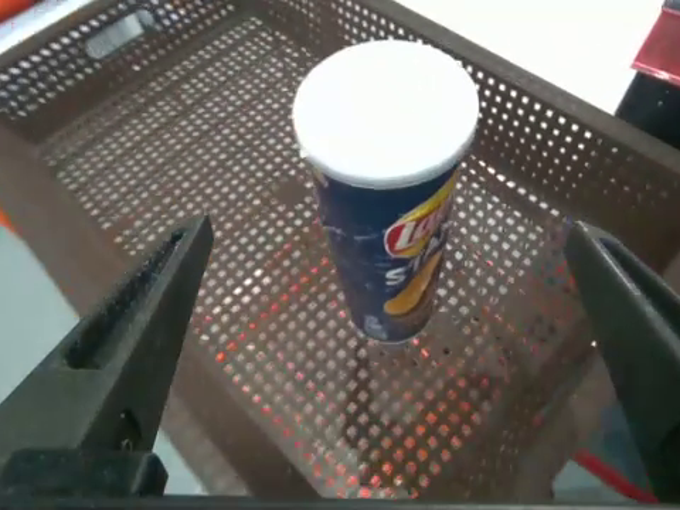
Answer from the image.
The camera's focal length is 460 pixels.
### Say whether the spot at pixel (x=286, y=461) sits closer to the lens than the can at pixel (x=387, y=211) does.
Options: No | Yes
No

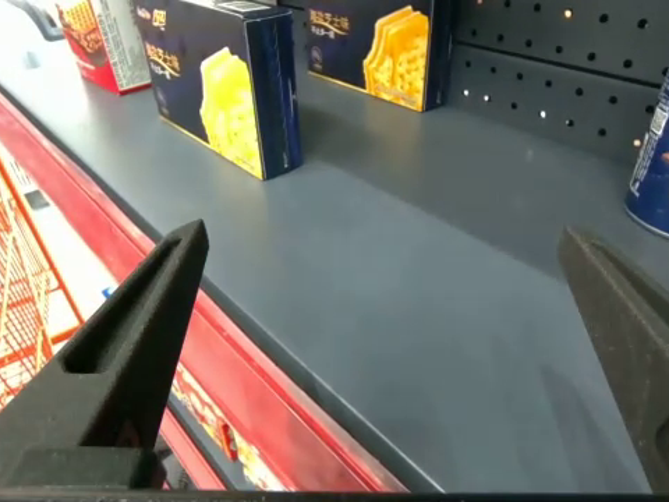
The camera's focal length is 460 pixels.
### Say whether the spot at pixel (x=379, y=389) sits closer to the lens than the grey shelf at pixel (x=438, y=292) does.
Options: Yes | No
Yes

